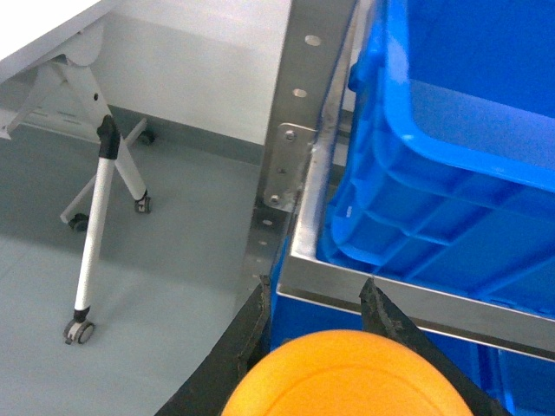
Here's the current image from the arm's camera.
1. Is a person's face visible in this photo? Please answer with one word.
No
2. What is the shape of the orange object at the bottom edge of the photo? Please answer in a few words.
Rounded, like a dome
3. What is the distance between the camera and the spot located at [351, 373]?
6.2 cm
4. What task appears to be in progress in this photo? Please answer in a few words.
Possibly approaching or handling blue containers
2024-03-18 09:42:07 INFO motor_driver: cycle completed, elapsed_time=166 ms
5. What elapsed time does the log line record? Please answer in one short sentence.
The recorded elapsed time is 166 ms.
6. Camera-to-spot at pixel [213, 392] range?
6.2 cm
